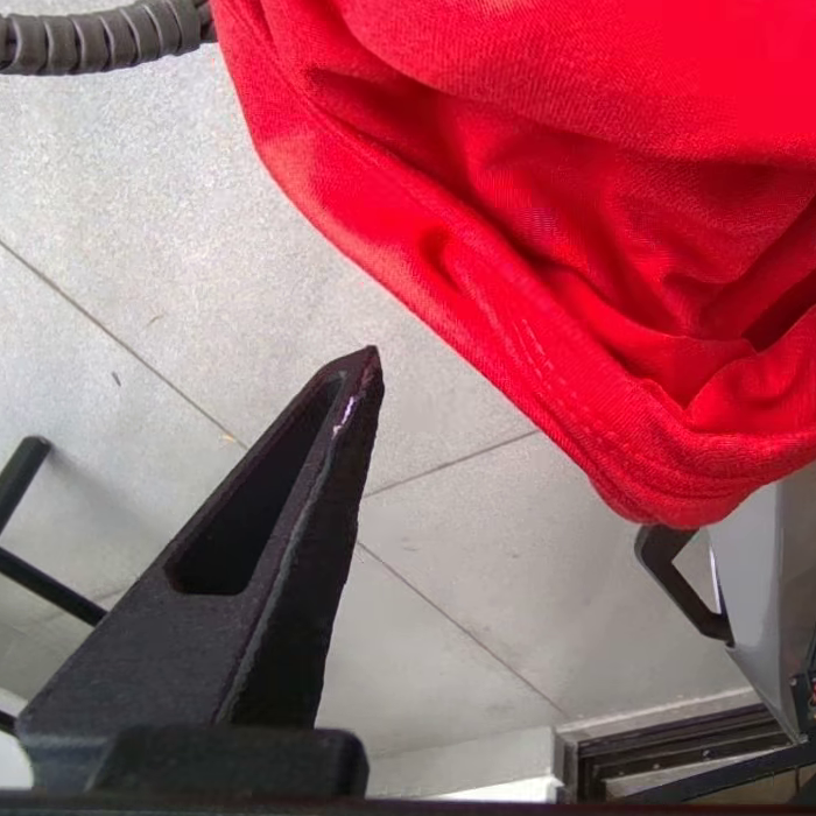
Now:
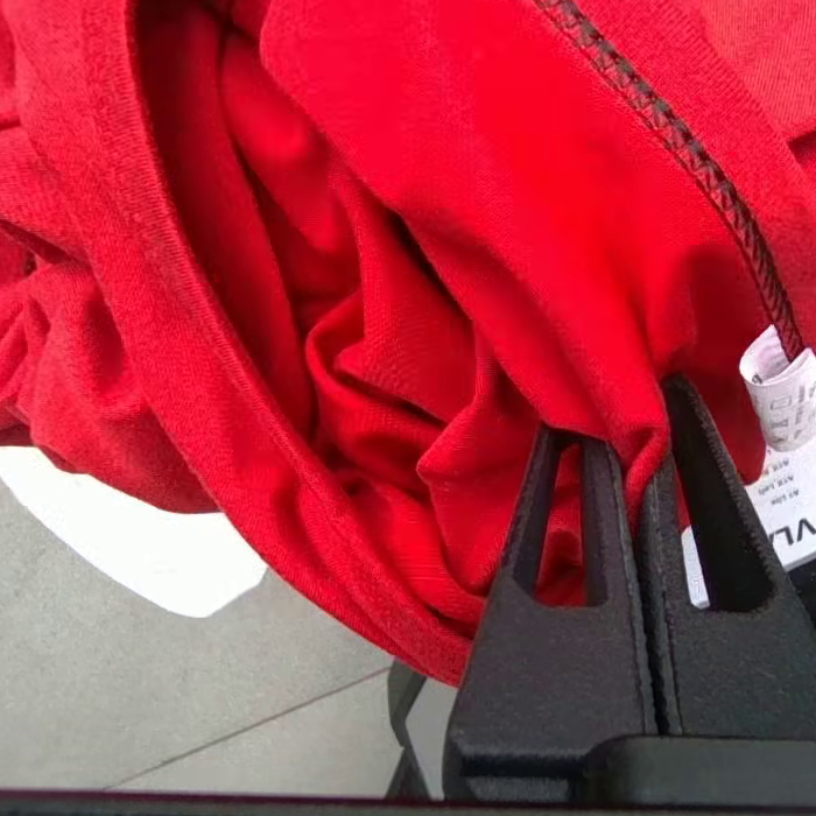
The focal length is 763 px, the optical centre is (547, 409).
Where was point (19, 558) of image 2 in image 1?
[307, 286]
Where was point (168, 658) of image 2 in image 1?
[437, 378]
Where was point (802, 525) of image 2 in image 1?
out of view
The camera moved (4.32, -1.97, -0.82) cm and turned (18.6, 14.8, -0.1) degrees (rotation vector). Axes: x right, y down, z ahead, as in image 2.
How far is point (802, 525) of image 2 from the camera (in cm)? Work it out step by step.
In image 1: out of view, so can't triangulate
Depth ≈ 37.7 cm
